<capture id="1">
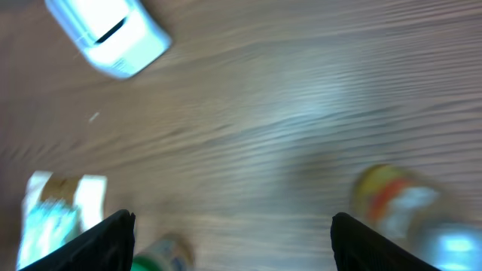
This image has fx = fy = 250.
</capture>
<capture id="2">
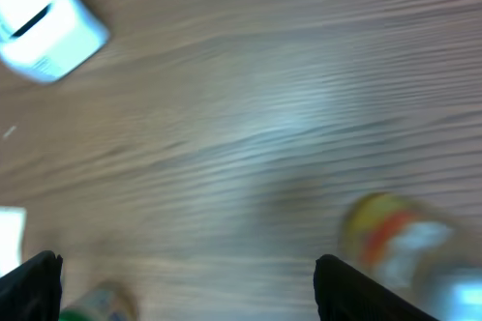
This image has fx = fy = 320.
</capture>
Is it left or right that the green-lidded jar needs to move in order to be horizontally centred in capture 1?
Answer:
right
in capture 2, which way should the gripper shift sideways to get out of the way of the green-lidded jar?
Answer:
right
